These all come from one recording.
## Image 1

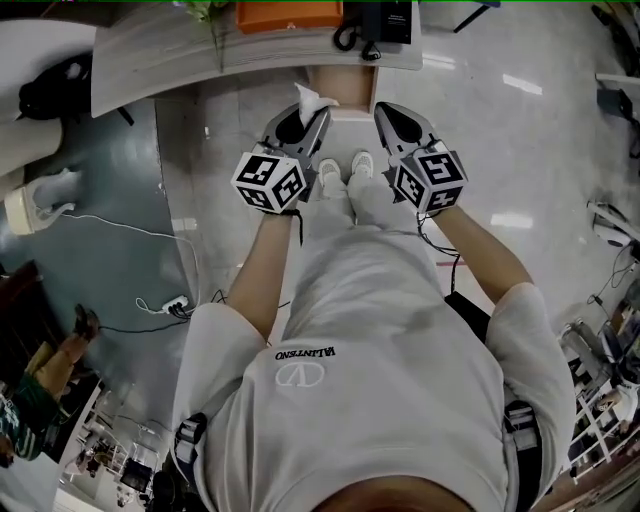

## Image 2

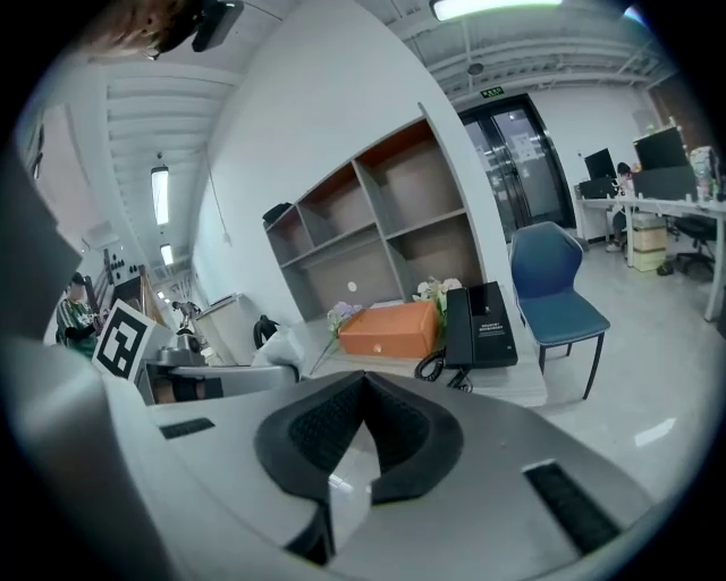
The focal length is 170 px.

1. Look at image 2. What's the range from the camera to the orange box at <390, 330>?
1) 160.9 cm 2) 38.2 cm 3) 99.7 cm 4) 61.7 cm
2)
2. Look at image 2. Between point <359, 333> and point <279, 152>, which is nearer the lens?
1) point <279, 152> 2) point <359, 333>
2)
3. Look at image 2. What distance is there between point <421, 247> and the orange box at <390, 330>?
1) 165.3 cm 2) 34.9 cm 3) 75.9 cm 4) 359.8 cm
2)
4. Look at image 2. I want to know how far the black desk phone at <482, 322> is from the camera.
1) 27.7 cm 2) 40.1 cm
1)
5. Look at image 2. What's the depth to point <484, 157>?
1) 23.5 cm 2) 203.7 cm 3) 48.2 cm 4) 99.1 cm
2)
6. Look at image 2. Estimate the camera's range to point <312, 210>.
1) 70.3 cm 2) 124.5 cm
1)
